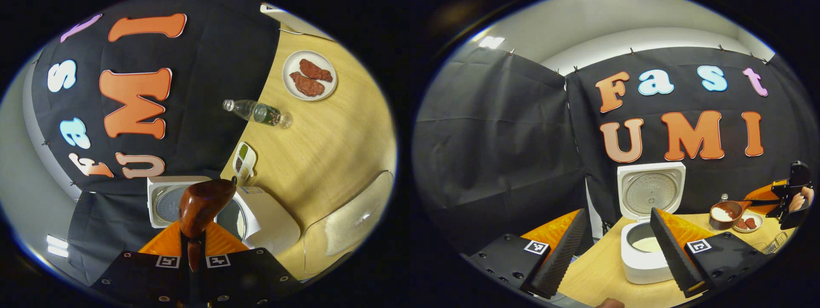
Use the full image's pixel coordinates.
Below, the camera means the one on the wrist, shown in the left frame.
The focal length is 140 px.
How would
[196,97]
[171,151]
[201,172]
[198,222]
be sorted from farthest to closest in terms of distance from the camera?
[201,172] → [171,151] → [196,97] → [198,222]

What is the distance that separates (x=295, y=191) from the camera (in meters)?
0.334

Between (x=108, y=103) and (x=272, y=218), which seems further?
(x=108, y=103)

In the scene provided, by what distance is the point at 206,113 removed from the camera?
58.2 centimetres

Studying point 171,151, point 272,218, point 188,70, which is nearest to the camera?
point 272,218

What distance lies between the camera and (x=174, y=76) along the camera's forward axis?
0.436 meters

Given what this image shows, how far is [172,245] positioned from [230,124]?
2.050 ft

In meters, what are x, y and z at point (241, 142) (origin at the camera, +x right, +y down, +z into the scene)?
(0.187, -0.065, 0.682)

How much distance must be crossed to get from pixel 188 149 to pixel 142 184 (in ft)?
1.612

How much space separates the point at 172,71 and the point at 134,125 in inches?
13.10

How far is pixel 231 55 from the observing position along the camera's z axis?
389 mm

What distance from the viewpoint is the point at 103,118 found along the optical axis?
49.4 cm

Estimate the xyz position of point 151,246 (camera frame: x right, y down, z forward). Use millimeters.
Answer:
(-37, 77, 72)

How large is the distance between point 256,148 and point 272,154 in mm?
112

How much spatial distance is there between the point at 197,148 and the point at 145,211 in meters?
0.810

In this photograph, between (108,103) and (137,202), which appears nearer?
(108,103)

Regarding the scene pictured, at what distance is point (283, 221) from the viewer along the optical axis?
24.3cm

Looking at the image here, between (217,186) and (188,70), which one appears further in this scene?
(188,70)

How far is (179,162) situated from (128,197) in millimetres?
600

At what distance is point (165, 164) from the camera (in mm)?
794

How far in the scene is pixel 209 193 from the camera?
7.9cm

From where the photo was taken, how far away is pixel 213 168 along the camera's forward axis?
88.4cm

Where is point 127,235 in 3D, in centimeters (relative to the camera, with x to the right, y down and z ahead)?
(-64.2, 80.2, 83.4)
